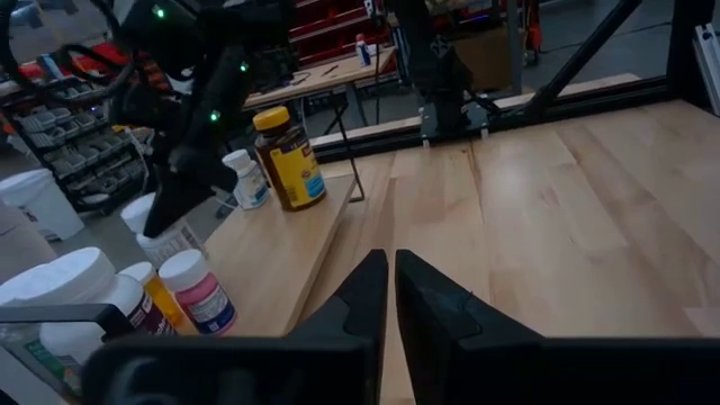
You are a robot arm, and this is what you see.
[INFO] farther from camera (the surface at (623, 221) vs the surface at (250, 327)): the surface at (623, 221)
